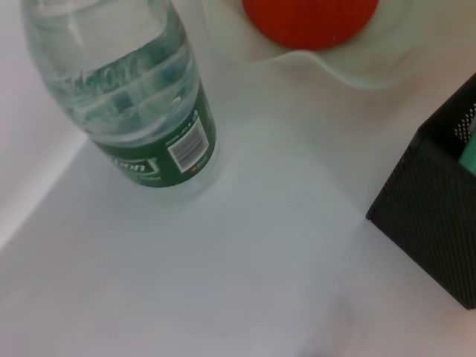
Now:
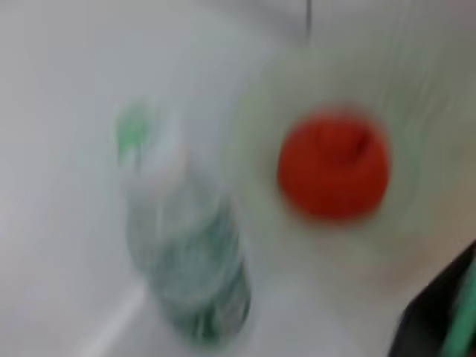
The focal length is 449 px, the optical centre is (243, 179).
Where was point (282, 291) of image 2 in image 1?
[249, 161]
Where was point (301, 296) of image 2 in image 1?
[270, 165]
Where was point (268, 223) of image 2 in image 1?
[230, 86]
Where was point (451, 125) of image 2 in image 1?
out of view
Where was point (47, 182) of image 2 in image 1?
out of view
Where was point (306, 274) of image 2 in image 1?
[275, 142]
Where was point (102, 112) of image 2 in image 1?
out of view
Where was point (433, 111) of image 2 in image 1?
out of view
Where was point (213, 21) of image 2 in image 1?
out of view
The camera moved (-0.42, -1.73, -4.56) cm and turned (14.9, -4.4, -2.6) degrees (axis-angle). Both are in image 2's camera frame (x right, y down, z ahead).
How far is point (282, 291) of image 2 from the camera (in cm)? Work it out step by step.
Same point in image 1: (249, 161)
Lens distortion: small
Without the rotation = (249, 161) rotated by (-14.9, 4.4, 2.6) degrees = (282, 281)
Shift in y = 281 - 291 = -10 px
Pixels from centre = 281 - 179 = 102 px
Depth = (focal length * move down - pixels from centre * move ahead) / shift = (449 * (-1.73) - 102 * (-4.56)) / (-10) = (-776.77 - (-465.12)) / (-10) = -311.65 / (-10) = 31.2 cm
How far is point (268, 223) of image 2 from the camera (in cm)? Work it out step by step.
Same point in image 1: (230, 86)
Lens distortion: small
Without the rotation = (230, 86) rotated by (-14.9, 4.4, 2.6) degrees = (266, 204)
Shift in y = 204 - 223 = -19 px
Pixels from centre = 204 - 179 = 25 px
Depth = (focal length * move down - pixels from centre * move ahead) / shift = (449 * (-1.73) - 25 * (-4.56)) / (-19) = (-776.77 - (-114)) / (-19) = -662.77 / (-19) = 34.9 cm
